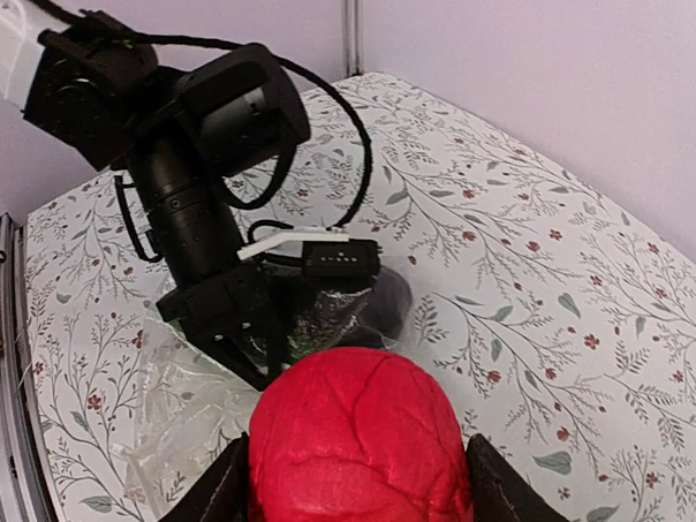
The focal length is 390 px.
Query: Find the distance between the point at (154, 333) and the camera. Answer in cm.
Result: 33.8
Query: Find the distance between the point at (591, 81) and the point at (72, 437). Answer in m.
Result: 0.700
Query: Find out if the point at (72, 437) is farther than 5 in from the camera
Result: yes
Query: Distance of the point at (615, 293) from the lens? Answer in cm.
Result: 35.0
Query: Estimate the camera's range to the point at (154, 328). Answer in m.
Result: 0.342
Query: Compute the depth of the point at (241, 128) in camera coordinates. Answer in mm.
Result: 206
